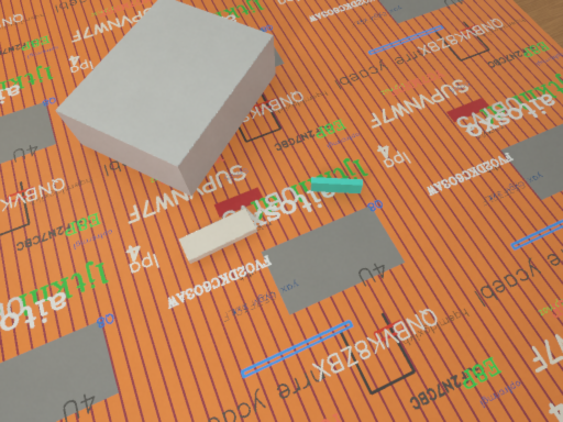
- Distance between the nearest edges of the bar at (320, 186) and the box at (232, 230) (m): 0.089
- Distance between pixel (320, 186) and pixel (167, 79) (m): 0.246
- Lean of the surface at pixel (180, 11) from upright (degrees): 90
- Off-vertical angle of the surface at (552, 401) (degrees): 90
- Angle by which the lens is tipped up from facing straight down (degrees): 26
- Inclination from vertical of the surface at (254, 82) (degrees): 0
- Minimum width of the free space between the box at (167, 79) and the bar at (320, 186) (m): 0.135
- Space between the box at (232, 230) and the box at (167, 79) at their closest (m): 0.055
